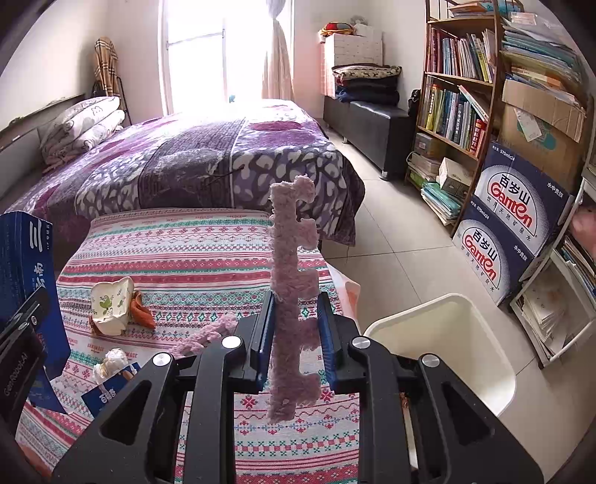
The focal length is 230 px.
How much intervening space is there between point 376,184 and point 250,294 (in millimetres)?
1078

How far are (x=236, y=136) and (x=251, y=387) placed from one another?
71.5cm

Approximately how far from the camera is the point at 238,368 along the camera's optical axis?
0.226 feet

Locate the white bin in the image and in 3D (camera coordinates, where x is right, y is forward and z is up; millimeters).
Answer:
(458, 335), at (287, 312, -165)

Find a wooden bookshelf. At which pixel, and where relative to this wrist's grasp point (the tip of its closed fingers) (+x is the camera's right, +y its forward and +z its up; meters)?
(458, 93), offset (0.705, 0.528, 0.694)

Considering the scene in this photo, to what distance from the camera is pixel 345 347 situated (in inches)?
3.08

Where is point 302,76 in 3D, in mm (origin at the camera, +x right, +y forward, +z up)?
(48, 1942, 1736)

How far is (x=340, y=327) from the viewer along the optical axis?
91mm

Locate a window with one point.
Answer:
(245,59)

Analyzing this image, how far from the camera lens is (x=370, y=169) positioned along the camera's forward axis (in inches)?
53.02

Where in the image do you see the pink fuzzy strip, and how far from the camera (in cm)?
(292, 268), 12.0 cm

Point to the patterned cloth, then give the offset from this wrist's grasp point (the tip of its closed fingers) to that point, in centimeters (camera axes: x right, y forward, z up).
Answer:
(209, 257), offset (-15.0, 23.5, 1.3)

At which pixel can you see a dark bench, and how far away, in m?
(369,123), 1.220 m

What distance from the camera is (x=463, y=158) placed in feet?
2.673

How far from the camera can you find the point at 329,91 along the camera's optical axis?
1.778 meters

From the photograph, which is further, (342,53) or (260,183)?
(342,53)

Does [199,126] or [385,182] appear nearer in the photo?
[199,126]

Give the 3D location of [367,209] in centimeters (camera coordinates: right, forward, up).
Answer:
(31.1, 99.3, 15.0)

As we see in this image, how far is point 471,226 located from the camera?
702 millimetres

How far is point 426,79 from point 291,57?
5.348 ft

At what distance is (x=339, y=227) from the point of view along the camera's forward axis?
58.3cm

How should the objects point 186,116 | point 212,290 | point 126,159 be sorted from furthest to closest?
point 186,116, point 126,159, point 212,290

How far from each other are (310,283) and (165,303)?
282mm
